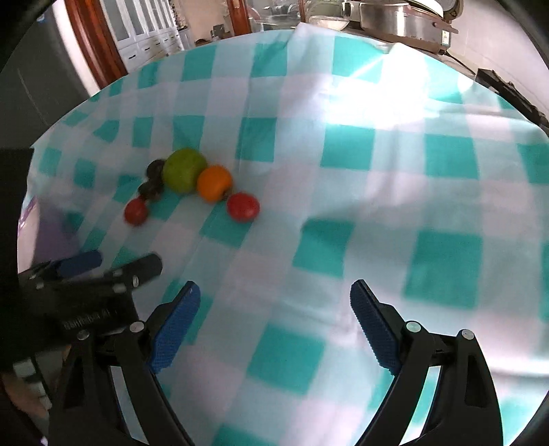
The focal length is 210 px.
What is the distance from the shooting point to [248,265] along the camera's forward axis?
203 mm

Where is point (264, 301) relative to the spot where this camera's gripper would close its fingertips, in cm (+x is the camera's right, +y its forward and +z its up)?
(-1.1, 5.4, -3.0)

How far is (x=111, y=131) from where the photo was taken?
0.969 feet

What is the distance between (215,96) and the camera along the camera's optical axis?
23.8 cm

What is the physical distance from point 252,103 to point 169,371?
1.035 ft

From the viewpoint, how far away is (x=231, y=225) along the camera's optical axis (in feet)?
0.754

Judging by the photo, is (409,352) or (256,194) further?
(256,194)

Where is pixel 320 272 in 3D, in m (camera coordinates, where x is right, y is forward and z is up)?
(0.041, 0.186, -0.040)

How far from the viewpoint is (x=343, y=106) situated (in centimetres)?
19.4

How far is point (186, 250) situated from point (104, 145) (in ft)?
0.997

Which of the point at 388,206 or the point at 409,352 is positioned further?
the point at 388,206

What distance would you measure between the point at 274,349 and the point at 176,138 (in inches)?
11.99

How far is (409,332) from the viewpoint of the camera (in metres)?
0.064

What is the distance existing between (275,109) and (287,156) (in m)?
0.061

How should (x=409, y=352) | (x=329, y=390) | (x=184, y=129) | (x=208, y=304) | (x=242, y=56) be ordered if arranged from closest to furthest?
(x=409, y=352)
(x=329, y=390)
(x=208, y=304)
(x=242, y=56)
(x=184, y=129)

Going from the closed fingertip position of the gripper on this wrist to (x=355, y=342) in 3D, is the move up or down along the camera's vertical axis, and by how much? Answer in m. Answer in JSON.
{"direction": "down", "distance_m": 0.059}

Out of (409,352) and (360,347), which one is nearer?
(409,352)

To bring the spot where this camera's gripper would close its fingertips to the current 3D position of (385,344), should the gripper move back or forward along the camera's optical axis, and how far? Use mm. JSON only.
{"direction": "back", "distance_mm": 60}

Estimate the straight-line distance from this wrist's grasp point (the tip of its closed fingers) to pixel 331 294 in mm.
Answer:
70

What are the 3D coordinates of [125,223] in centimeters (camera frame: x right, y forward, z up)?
(-22.8, 26.2, 0.8)

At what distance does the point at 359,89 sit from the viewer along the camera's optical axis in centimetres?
17.9

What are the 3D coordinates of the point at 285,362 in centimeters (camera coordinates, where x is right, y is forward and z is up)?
(0.8, 15.3, -11.3)

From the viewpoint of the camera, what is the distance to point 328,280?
0.181 m

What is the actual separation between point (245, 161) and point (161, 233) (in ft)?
0.465

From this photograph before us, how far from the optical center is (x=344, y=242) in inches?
7.03

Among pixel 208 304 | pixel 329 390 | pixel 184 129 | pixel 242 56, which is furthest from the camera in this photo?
pixel 184 129

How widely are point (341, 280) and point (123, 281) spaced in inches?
6.47
